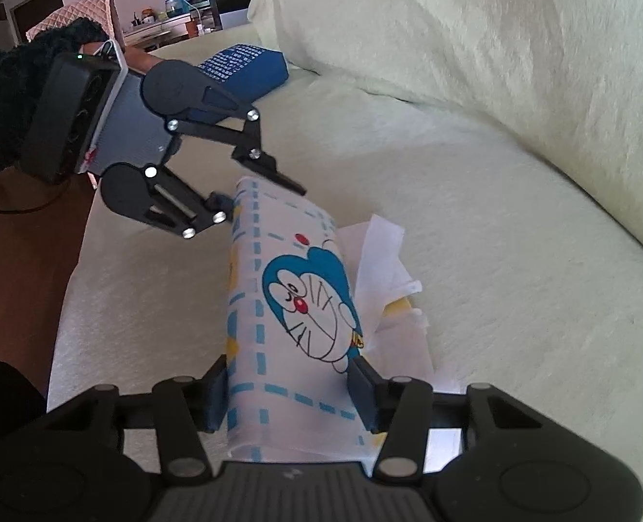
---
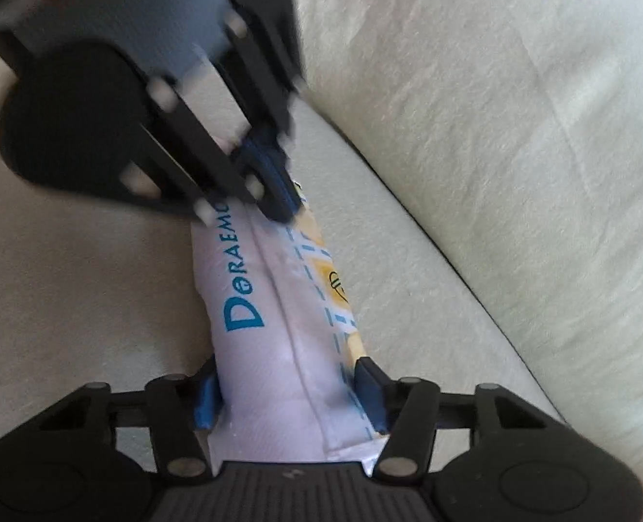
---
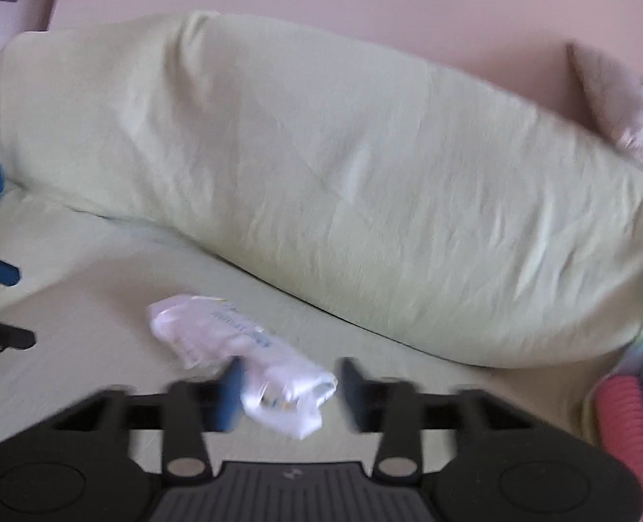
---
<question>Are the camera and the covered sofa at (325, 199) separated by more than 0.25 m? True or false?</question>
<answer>True.</answer>
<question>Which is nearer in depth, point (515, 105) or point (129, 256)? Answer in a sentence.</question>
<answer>Between point (515, 105) and point (129, 256), the lens is nearest to point (515, 105).</answer>
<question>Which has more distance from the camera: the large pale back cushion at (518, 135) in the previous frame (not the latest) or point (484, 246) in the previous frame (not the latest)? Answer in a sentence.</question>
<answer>Measured from the camera, the farther of point (484, 246) in the previous frame (not the latest) and the large pale back cushion at (518, 135) in the previous frame (not the latest) is point (484, 246) in the previous frame (not the latest).</answer>
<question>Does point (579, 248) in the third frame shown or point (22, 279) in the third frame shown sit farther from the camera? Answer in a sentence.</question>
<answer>Between point (579, 248) in the third frame shown and point (22, 279) in the third frame shown, the one lying at greater depth is point (579, 248) in the third frame shown.</answer>
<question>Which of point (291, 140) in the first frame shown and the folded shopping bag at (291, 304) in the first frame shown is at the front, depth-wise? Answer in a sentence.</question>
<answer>Comparing how far point (291, 140) in the first frame shown and the folded shopping bag at (291, 304) in the first frame shown are from the camera, the nearer is the folded shopping bag at (291, 304) in the first frame shown.</answer>
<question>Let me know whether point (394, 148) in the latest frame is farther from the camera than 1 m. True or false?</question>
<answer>False.</answer>
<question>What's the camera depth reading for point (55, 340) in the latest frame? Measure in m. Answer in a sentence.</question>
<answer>Point (55, 340) in the latest frame has a depth from the camera of 0.345 m.</answer>
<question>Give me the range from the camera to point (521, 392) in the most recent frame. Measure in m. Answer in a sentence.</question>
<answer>The estimated depth of point (521, 392) in the most recent frame from the camera is 0.505 m.</answer>
